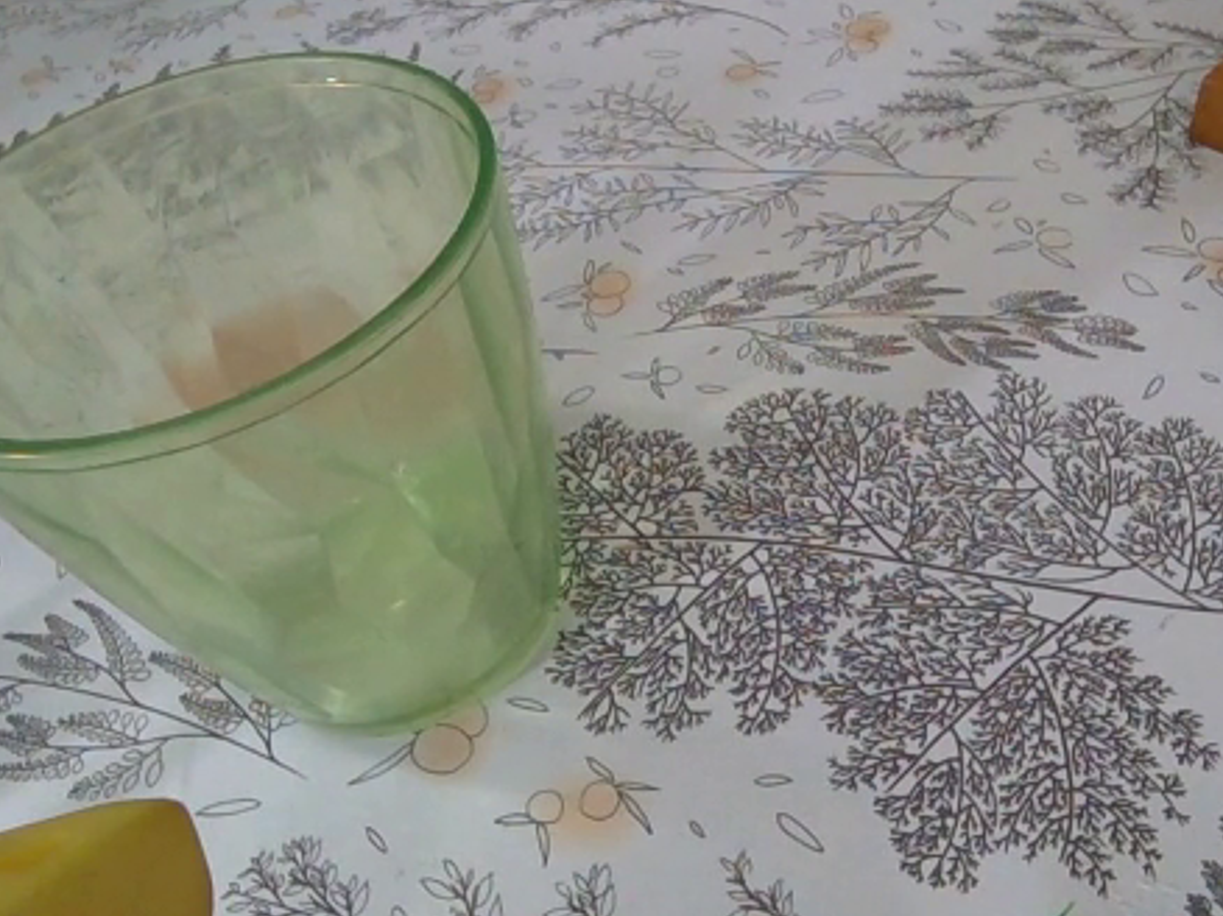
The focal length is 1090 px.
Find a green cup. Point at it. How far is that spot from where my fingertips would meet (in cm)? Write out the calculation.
Where the fingertips would meet: pixel (748, 847), depth: about 9.3 cm
Green cup: pixel (252, 409), depth: about 11.8 cm
Forward = object depth - fingertip depth = 11.8 - 9.3 = 2.5 cm
Right of the fingertips: about -5.3 cm
Down from the fingertips: about -3.8 cm
Distance = sqrt(forward^2 + right^2 + down^2) = sqrt(2.5^2 + (-5.3)^2 + (-3.8)^2) = 7.0 cm
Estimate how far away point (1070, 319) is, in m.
0.241
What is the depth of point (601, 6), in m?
0.362
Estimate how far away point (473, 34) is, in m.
0.360
